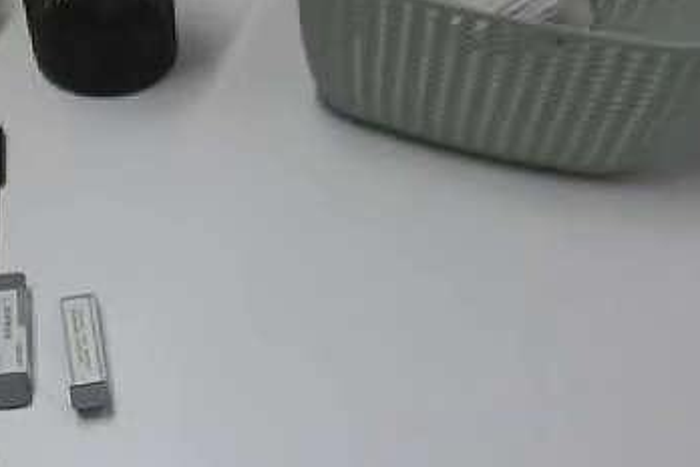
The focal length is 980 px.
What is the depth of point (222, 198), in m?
0.466
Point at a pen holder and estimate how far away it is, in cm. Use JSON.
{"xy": [97, 11], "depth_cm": 46.9}
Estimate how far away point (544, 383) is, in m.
0.413
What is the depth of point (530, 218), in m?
0.466
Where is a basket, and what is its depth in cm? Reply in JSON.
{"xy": [517, 69], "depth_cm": 43.2}
